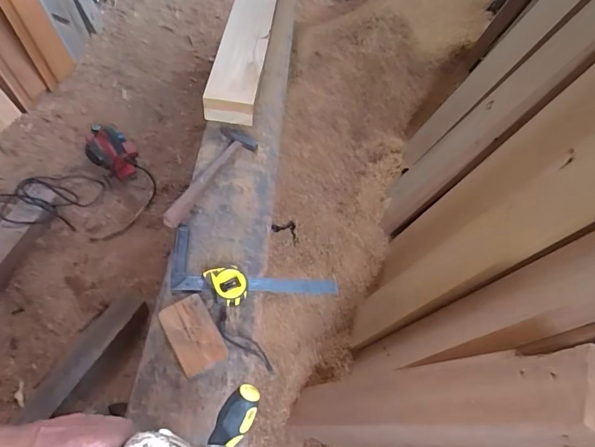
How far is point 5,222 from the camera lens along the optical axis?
1.357 meters

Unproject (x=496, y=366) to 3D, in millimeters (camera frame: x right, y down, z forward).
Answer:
(269, 192, 575)

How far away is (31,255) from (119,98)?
839mm

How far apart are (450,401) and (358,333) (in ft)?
1.772

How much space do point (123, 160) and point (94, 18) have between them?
3.403 ft

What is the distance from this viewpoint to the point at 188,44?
2.188 m

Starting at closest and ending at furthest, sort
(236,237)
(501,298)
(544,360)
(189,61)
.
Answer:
1. (544,360)
2. (501,298)
3. (236,237)
4. (189,61)

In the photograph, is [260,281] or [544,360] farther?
[260,281]

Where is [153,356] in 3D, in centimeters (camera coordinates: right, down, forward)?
(-23.0, 21.3, 68.2)

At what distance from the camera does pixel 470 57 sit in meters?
1.323

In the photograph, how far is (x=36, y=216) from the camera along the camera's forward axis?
1.396 meters

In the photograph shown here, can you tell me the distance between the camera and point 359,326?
1.146m

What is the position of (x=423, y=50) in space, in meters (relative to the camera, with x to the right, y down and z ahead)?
(0.401, -0.551, 1.357)

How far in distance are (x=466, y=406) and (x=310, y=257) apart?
0.711 m

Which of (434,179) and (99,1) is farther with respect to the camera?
(99,1)

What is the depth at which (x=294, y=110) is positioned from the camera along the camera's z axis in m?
1.308

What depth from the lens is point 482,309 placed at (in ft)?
2.531

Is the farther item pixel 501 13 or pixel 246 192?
pixel 501 13

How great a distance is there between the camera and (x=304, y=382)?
1.133 metres

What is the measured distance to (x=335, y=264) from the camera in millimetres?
1186

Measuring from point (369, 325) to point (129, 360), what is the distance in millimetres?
693

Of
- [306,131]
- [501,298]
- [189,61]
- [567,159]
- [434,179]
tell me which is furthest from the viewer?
[189,61]

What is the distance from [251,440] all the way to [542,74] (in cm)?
101.9
